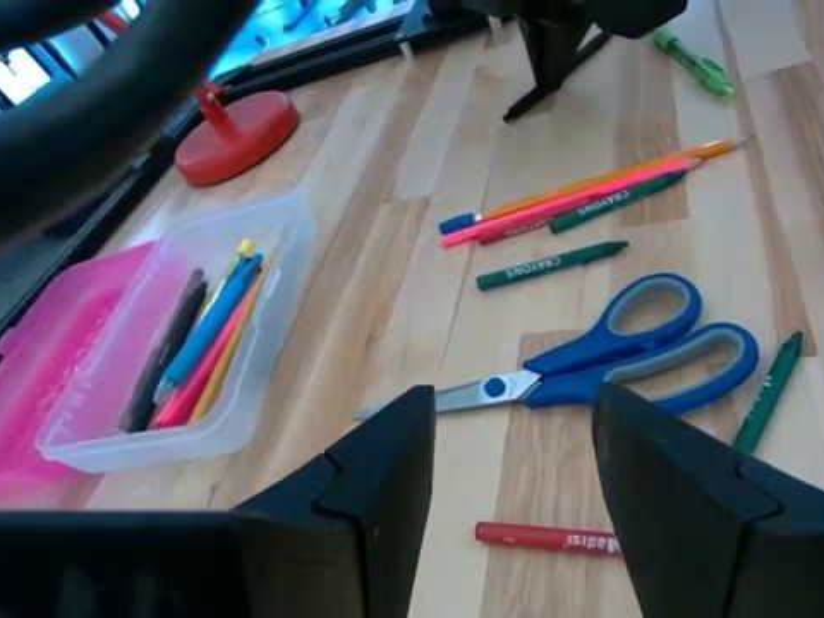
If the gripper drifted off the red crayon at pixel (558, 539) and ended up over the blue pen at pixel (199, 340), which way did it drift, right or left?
left
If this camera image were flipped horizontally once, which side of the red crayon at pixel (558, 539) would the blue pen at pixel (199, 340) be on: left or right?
right
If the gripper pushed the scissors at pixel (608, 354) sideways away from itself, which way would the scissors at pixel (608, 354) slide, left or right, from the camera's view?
right
